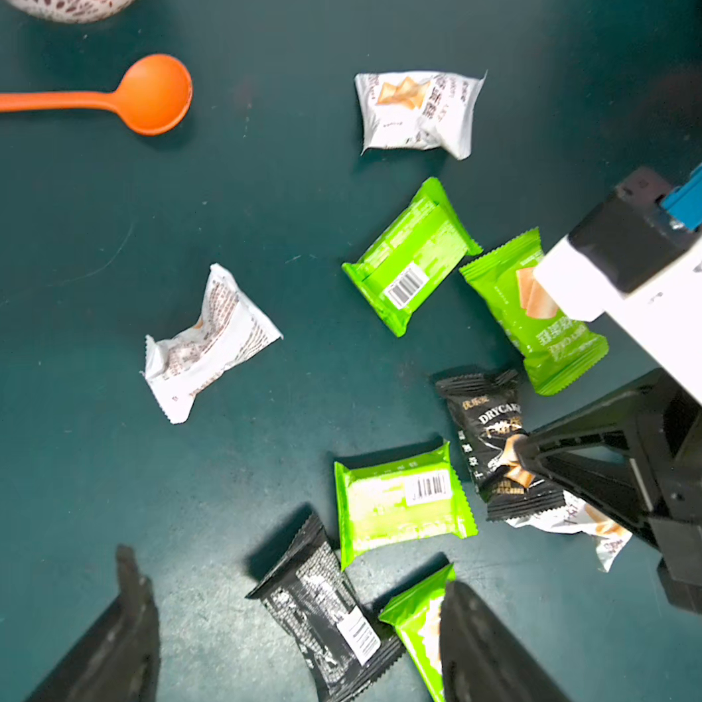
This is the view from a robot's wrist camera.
Drawing a vertical line through the white packet at (235,331), how many of the green packet at (424,243) and the white packet at (235,331) lie strictly to its right in the picture: none or one? Format: JSON
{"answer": "one"}
After a quarter turn to the left, which edge would the white packet at (235,331) be closer to, the top or bottom? Format: JSON
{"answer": "bottom"}
If the green packet at (424,243) were reflected across the gripper in the camera view, which side of the gripper would it end up on, right or left? Format: JSON
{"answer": "left"}
